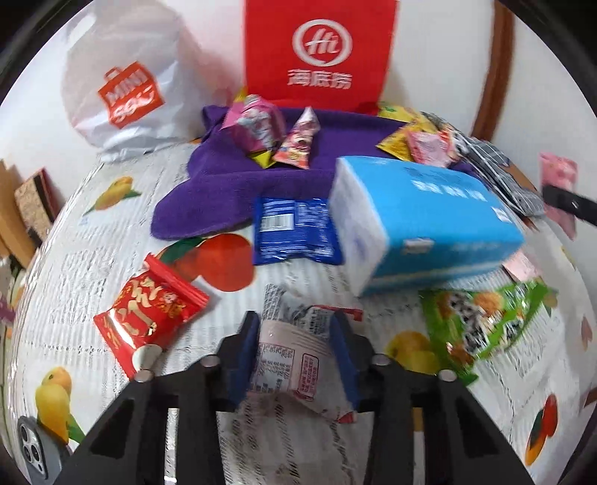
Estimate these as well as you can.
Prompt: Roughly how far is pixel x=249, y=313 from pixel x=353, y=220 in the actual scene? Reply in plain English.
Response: The distance is about 3.3 inches.

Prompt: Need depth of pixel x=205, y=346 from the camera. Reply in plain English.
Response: Around 4.6 inches.

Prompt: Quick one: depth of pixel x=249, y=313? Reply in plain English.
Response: About 4.3 inches.

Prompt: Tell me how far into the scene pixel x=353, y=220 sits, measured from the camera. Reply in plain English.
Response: I'd estimate 5.4 inches.

